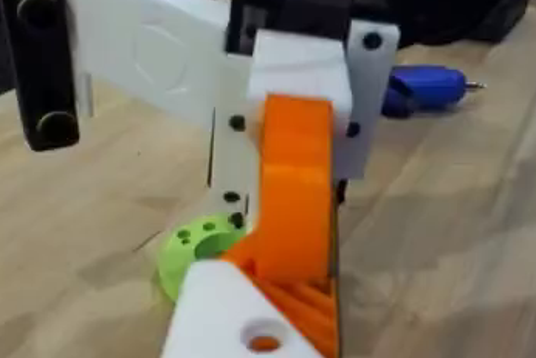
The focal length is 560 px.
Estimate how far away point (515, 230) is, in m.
0.46
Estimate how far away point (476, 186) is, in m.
0.51
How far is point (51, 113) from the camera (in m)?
0.30
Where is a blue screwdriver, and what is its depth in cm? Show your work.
Location: (426, 87)
Endpoints: (433, 65), (433, 110)
Size in the image = 110 − 65 = 45 px
True size ≈ 4.7 cm
Depth = focal length × true size ÷ size in the image = 560 × 4.7 ÷ 45 = 58.5 cm
